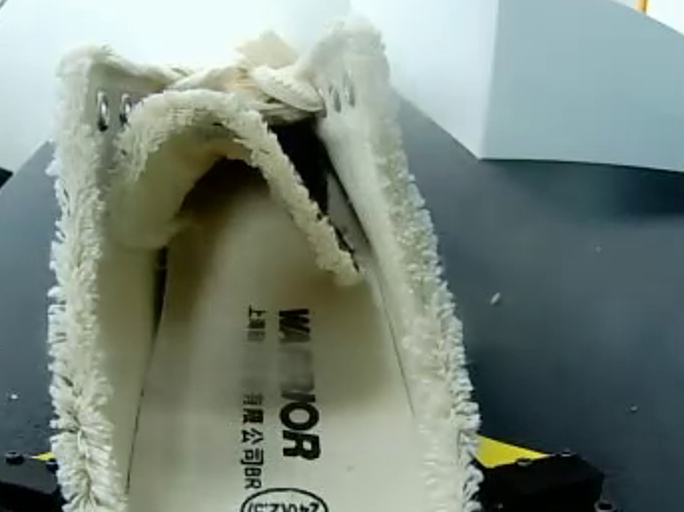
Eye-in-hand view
Prompt: Could you estimate how far the spot at pixel x=483, y=359 is from the camera?
a: 0.089 m b: 0.143 m
Response: b

Prompt: Which has the lower depth value, the spot at pixel x=246, y=22 or the spot at pixel x=224, y=299?
a: the spot at pixel x=246, y=22 b: the spot at pixel x=224, y=299
Response: b

Prompt: the spot at pixel x=537, y=152 or the spot at pixel x=415, y=30 nearer to camera
a: the spot at pixel x=537, y=152 b: the spot at pixel x=415, y=30
Response: a

Prompt: From the viewpoint of this shot, is the spot at pixel x=16, y=136 under 3 m away?
a: No b: Yes
Response: b

Prompt: If you measured straight from the spot at pixel x=537, y=152 to the spot at pixel x=16, y=136 with a ruler, what would you get?
a: 2.586 m b: 0.774 m c: 1.730 m d: 1.157 m
Response: c

Prompt: What's the camera depth reading for the spot at pixel x=571, y=158?
a: 0.181 m b: 0.299 m
Response: b

